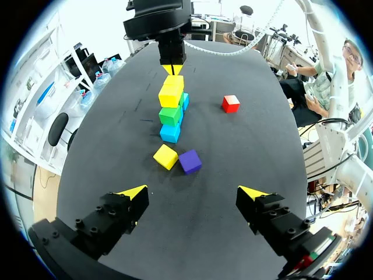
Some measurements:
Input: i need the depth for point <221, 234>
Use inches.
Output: 6.5 inches.
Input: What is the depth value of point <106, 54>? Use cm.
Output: 138.6 centimetres.
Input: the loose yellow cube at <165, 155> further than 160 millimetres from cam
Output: Yes.
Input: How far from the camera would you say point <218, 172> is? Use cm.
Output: 21.9 centimetres.
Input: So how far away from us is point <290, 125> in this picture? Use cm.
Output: 26.8 centimetres.
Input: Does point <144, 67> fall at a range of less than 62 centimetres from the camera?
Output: Yes.
